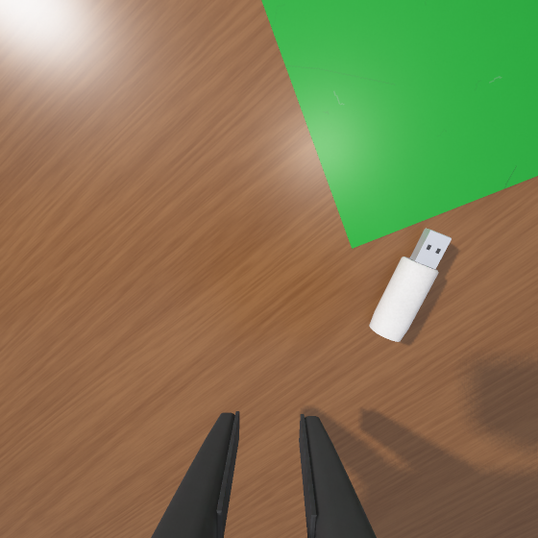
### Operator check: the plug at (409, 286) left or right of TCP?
right

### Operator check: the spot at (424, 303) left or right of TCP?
right

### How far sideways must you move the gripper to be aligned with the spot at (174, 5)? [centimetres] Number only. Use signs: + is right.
-3.2

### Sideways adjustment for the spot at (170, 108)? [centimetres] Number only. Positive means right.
-3.5

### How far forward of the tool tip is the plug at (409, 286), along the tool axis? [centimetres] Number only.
2.0

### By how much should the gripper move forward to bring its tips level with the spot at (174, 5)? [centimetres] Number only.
3.0

